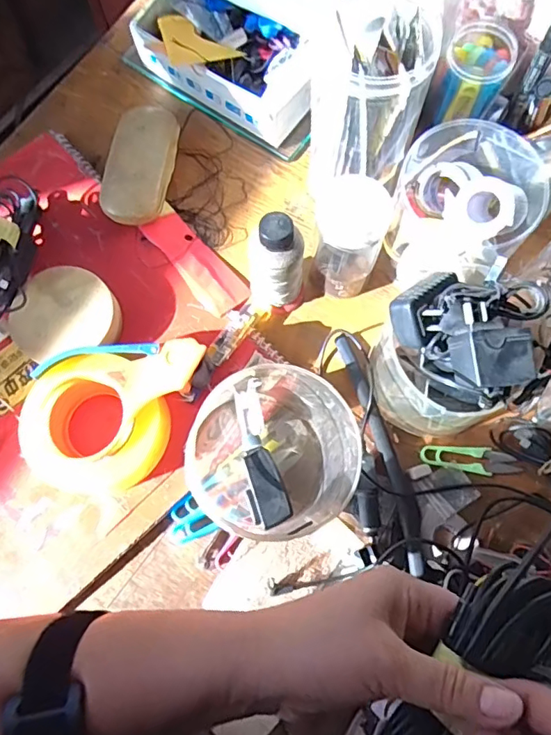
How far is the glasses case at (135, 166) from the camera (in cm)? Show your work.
Edges: (156, 107), (123, 225)
Physical span ≈ 13.4 cm
Span in pixels = √((156 - 123)² + (225 - 107)²) = 123 px
Focal length ≈ 520 px
Distance = focal length × physical span / span in pixels = 520 × 13.4 / 123 = 56.7 cm
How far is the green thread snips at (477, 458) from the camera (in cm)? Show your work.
Edges: (419, 455), (521, 469)
Physical span ≈ 9.8 cm
Span in pixels = √((521 - 419)² + (469 - 455)²) = 103 px
Distance = focal length × physical span / span in pixels = 520 × 9.8 / 103 = 49.5 cm
